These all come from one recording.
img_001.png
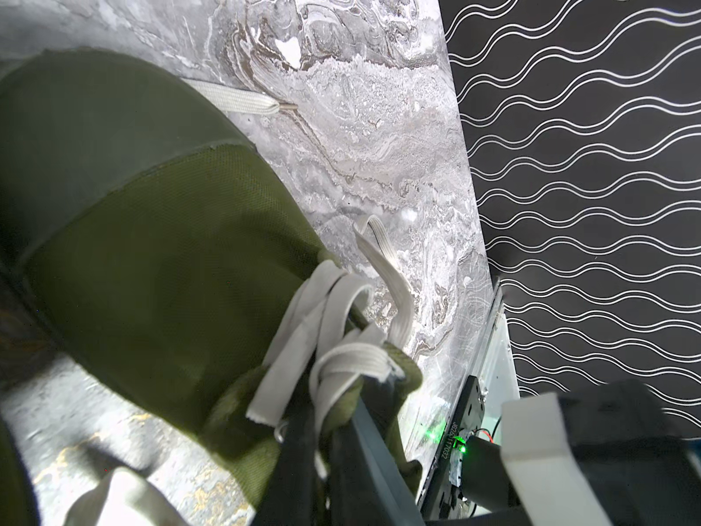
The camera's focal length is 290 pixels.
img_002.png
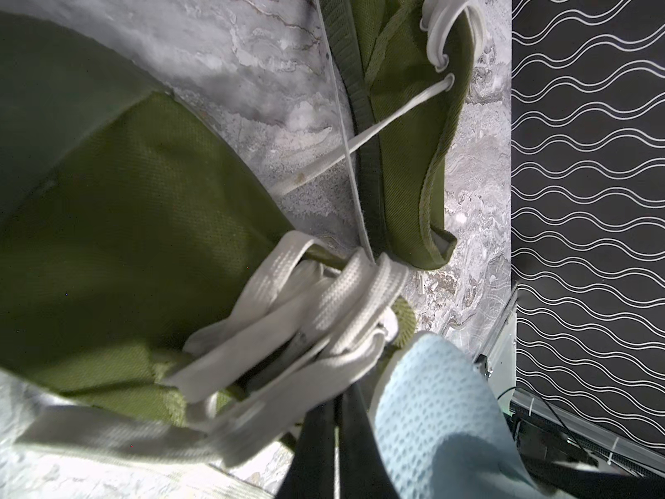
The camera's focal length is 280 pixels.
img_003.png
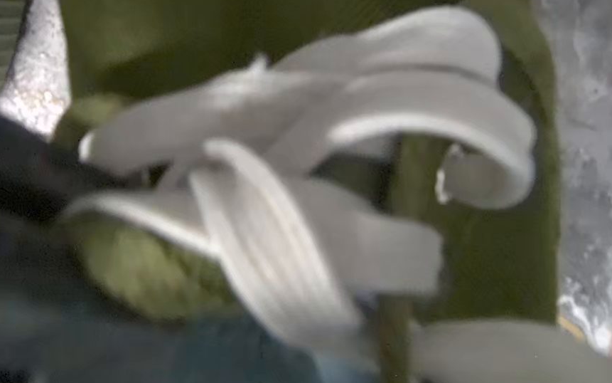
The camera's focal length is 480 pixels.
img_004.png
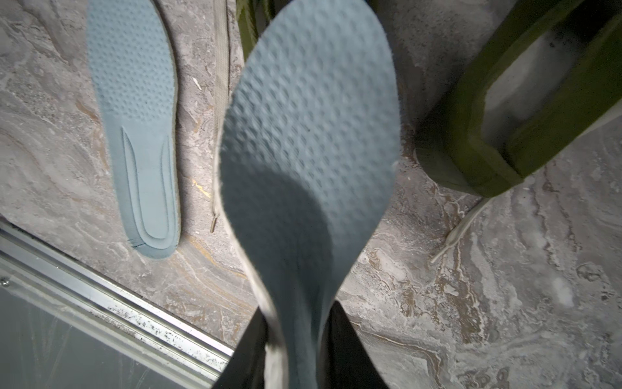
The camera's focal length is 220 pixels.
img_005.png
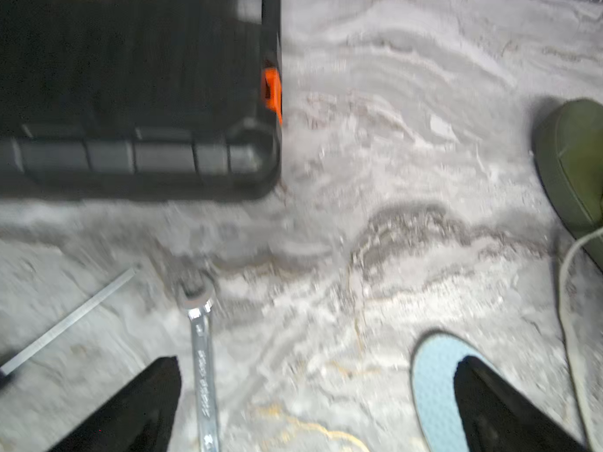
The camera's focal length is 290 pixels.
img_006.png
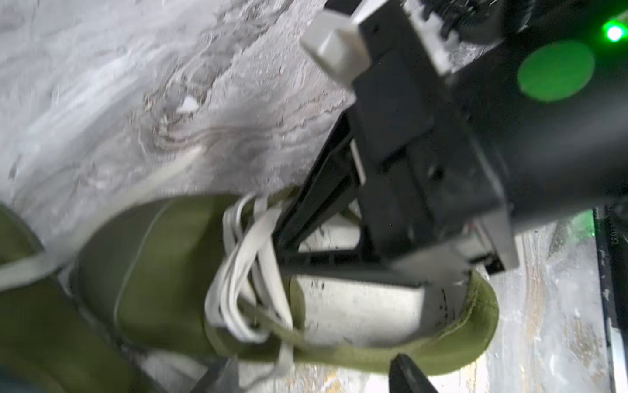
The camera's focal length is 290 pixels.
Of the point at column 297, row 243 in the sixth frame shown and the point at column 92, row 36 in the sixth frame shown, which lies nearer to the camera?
the point at column 297, row 243 in the sixth frame shown
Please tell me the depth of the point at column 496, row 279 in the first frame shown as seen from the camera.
22.1 inches
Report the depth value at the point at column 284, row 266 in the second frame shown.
3.8 inches
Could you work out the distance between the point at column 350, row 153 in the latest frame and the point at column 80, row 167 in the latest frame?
9.4 inches
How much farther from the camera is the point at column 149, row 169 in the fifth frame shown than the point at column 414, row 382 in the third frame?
4.7 inches
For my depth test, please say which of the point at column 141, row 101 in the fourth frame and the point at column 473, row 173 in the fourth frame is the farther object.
the point at column 141, row 101 in the fourth frame
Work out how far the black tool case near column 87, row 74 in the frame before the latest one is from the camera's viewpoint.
8.1 inches
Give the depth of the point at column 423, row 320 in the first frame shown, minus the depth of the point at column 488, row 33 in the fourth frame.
6.4 inches
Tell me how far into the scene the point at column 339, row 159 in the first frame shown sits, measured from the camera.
8.6 inches
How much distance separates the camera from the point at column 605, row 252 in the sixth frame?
10.0 inches
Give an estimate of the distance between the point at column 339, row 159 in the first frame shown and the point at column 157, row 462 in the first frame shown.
7.7 inches
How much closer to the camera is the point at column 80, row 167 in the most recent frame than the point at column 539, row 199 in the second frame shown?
10.2 inches
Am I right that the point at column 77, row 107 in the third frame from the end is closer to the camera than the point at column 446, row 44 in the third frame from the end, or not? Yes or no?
no
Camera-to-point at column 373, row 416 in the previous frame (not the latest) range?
9.0 inches
